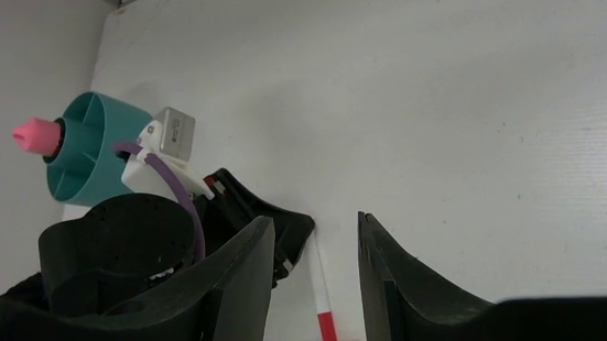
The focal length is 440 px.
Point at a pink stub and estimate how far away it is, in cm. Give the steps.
Position in the image: (38, 136)
Opposite edges: (32, 151), (40, 118)
Size in pixels = sqrt((40 - 32)**2 + (151 - 118)**2) = 34 px
Physical size ~ 4.0 cm
Distance from the camera = focal length * physical size / size in pixels = 440 * 4.0 / 34 = 51.8 cm
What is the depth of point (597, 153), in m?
0.30
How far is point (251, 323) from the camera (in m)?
0.10
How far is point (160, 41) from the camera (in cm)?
67.1
